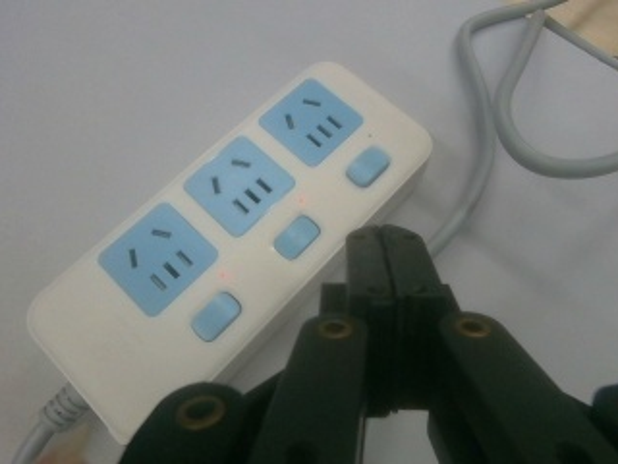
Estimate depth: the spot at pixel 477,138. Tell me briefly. I'd estimate 212 mm.
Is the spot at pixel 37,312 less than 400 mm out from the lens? yes
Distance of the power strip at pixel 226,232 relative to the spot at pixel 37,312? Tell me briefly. Straight line: 73 mm.
